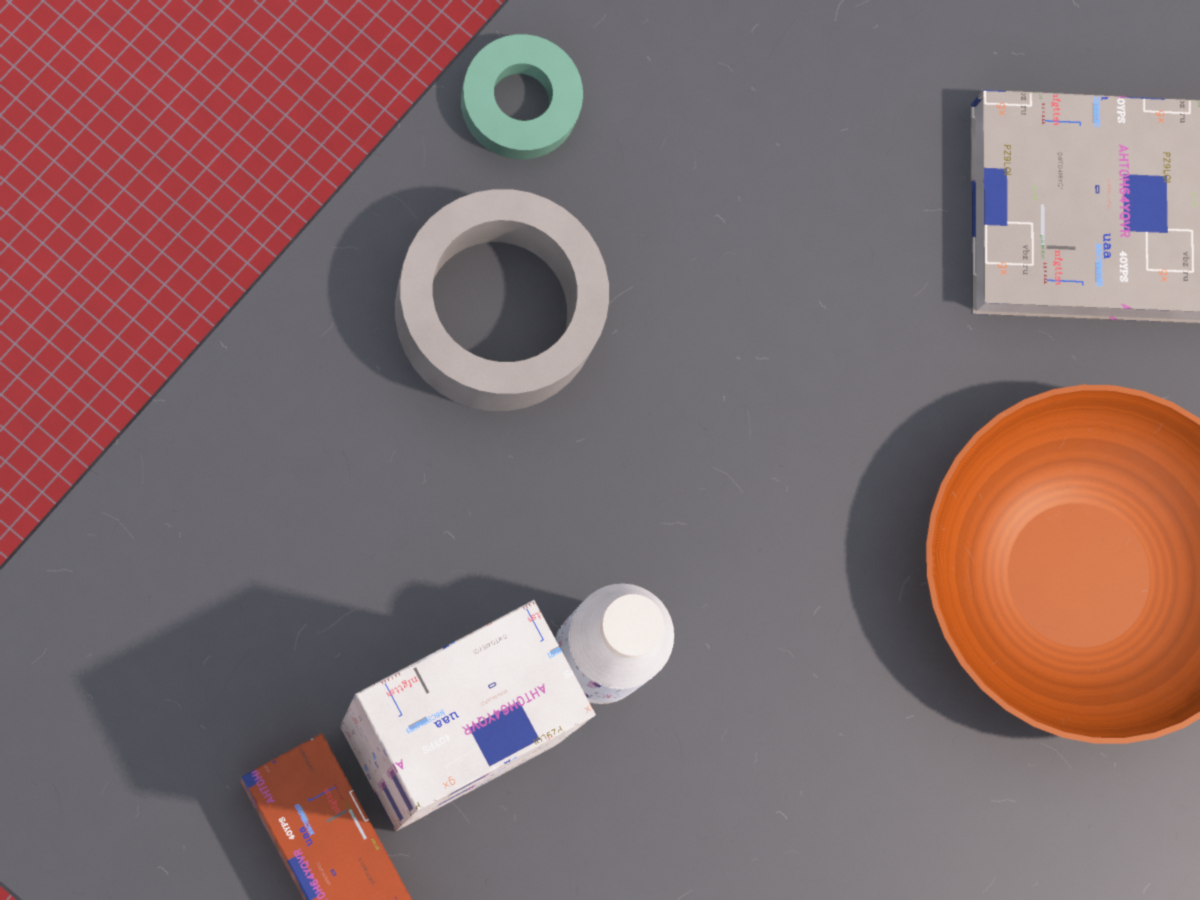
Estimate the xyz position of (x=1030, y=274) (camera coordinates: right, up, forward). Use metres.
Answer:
(0.232, 0.095, 1.706)

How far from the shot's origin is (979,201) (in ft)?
5.675

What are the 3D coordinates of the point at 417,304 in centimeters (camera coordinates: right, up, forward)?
(-9.5, 7.5, 164.1)

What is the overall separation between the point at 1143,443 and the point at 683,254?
26.8 cm

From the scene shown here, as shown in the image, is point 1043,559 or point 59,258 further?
point 59,258

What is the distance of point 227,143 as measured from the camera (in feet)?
8.458

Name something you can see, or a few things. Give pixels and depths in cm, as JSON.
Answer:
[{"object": "bottle", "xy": [616, 641], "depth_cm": 153.8}]

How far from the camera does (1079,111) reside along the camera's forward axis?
1.726 metres

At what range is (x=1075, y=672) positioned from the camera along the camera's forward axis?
5.554 ft

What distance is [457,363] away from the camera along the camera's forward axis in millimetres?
1639

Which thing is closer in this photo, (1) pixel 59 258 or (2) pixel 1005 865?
(2) pixel 1005 865

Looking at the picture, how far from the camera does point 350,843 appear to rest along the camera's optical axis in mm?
1597

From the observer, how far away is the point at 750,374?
1.706 metres

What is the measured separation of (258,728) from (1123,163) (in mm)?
557

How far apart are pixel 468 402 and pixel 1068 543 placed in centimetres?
33.3

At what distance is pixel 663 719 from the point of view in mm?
1668

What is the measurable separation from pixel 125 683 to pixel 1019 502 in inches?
19.11

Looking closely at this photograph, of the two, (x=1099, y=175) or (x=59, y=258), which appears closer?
(x=1099, y=175)
